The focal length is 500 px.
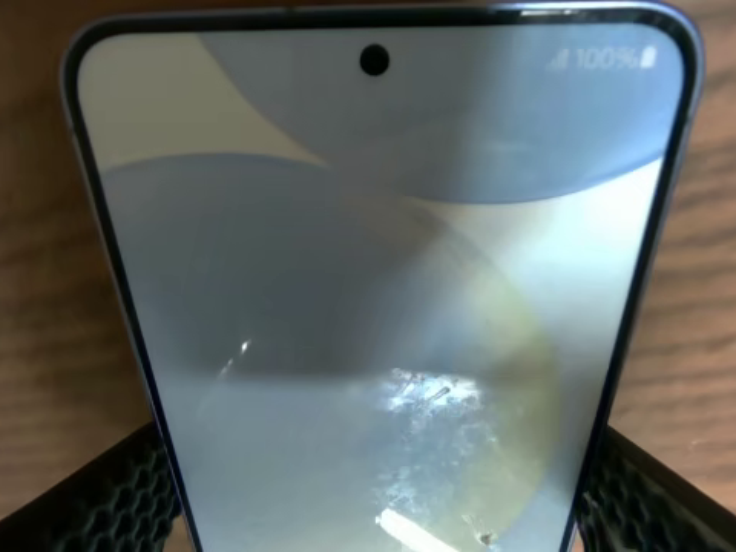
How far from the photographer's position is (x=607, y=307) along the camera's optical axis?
0.226 feet

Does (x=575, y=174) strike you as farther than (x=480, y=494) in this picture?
No

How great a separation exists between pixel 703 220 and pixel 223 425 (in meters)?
0.08

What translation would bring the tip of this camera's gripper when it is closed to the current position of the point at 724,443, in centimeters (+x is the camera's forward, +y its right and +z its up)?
(0.2, 7.1, 0.1)

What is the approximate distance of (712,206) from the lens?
0.243 feet

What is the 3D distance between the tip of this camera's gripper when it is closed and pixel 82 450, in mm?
57

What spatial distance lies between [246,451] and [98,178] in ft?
0.16

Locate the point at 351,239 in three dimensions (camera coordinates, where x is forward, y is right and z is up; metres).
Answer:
(0.065, -0.002, 0.005)

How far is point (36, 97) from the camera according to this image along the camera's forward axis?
6.8 cm

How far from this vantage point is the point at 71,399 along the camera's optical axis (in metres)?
0.09

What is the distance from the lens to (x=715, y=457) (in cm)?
9.9

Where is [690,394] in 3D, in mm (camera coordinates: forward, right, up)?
(91, 59, -22)

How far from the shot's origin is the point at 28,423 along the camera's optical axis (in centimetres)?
9.8

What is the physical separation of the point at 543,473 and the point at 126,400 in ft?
0.25

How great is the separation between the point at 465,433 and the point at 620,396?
0.110ft

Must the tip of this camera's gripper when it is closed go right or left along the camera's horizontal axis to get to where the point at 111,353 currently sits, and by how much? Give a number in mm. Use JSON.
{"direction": "left", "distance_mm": 45}

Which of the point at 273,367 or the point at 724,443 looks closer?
the point at 273,367

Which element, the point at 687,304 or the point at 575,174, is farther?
the point at 687,304

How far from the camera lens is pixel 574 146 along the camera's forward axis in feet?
0.20

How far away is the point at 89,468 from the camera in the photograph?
73mm

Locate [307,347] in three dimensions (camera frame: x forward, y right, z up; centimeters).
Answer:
(7.3, -0.9, -1.0)

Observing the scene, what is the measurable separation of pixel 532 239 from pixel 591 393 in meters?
0.03

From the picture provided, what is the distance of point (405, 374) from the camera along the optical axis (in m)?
0.07
